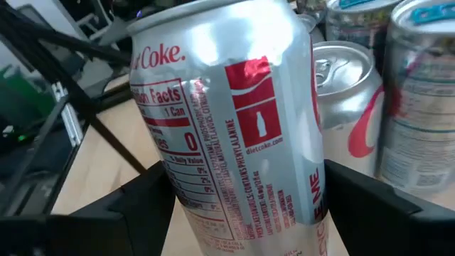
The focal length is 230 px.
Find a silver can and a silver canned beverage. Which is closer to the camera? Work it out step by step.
Silver can: pixel (417, 163), depth ~ 15.2 cm
Silver canned beverage: pixel (223, 89), depth ~ 5.9 cm
Compare the depths: 5.9 < 15.2
Closer to the camera: silver canned beverage
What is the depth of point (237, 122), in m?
0.062
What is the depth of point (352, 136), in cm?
12.5
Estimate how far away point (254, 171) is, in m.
0.068
